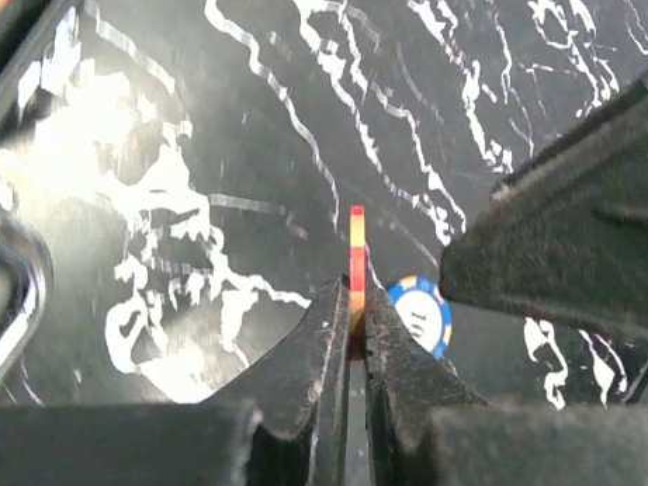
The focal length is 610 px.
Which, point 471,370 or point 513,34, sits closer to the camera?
point 471,370

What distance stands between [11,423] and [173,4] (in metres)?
0.214

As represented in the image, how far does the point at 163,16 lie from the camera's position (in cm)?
21.9

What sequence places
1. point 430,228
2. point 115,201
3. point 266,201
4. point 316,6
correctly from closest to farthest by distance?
point 115,201 < point 266,201 < point 316,6 < point 430,228

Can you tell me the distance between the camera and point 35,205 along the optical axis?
19.3cm

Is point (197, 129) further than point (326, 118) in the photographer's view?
No

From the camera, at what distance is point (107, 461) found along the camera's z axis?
33mm

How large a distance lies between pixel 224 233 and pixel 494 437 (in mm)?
197

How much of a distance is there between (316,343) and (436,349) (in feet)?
0.565

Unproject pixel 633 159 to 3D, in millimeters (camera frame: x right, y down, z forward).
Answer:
(53, -14, 100)

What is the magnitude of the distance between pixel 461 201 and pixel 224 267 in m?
0.123

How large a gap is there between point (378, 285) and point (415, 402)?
0.178 meters

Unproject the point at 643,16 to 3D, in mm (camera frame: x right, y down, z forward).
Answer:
(216, -154, 391)

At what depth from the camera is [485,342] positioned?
0.937 feet

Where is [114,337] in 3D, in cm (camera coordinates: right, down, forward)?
(-6.7, 3.0, 20.1)

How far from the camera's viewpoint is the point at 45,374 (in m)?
0.190

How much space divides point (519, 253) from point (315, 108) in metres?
0.152

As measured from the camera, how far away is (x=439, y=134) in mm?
283

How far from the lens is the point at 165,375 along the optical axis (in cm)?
20.8

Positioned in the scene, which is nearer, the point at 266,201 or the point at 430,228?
the point at 266,201

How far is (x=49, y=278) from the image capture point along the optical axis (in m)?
0.193

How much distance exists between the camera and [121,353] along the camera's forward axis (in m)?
0.202

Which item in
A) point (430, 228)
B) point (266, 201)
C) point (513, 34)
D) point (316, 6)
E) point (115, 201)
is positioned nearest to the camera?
point (115, 201)
